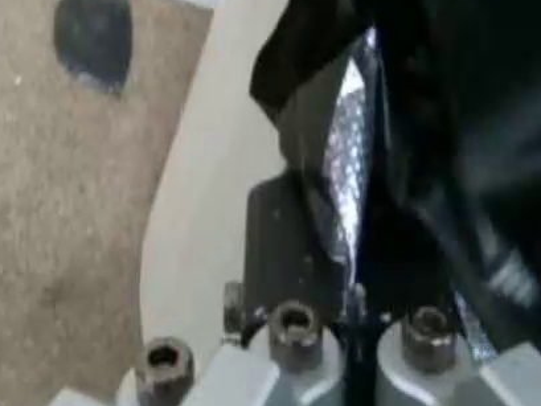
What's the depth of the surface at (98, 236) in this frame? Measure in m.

0.364

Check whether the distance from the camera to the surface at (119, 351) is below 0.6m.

yep

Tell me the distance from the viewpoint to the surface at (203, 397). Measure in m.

0.086

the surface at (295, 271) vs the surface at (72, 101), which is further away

surface at (72, 101)

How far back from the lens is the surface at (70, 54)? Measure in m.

0.393

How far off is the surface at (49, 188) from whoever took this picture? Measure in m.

0.360

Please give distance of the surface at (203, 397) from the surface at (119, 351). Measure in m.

0.274

